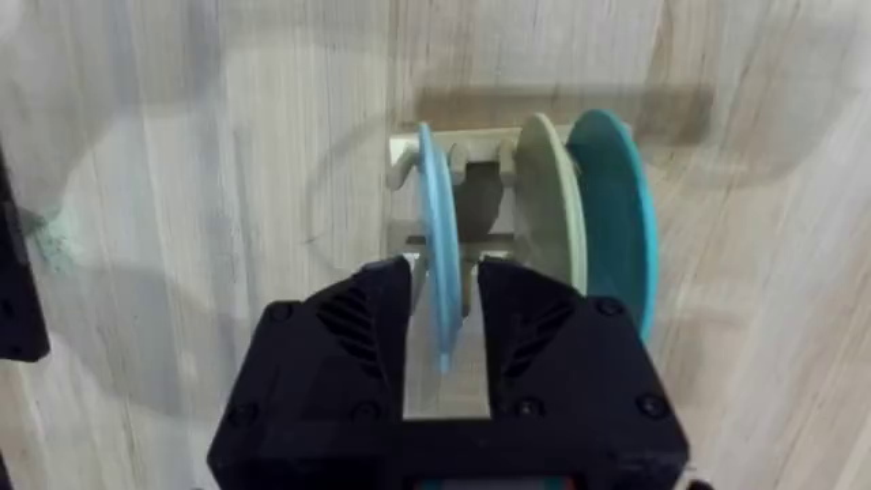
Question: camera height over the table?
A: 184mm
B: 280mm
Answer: B: 280mm

